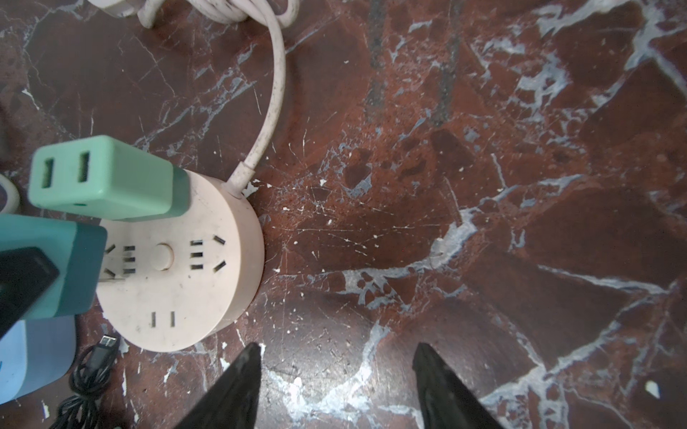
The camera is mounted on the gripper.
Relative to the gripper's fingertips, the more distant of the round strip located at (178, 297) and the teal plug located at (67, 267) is the teal plug.
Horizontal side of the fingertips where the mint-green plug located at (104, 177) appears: left
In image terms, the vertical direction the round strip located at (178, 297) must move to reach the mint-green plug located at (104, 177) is up.
